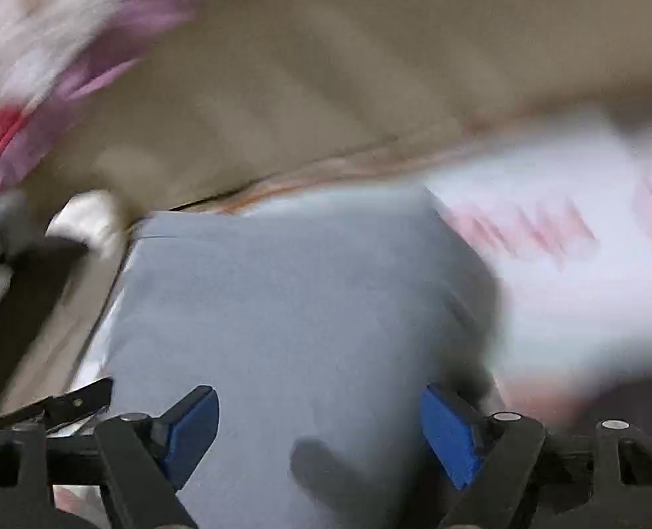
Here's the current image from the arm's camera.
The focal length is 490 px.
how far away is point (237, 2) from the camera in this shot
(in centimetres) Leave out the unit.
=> 31.6
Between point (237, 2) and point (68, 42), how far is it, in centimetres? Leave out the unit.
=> 16.4
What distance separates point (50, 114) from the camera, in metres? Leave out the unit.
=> 0.461
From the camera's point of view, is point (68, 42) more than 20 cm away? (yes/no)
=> Yes
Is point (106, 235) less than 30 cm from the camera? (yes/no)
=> No
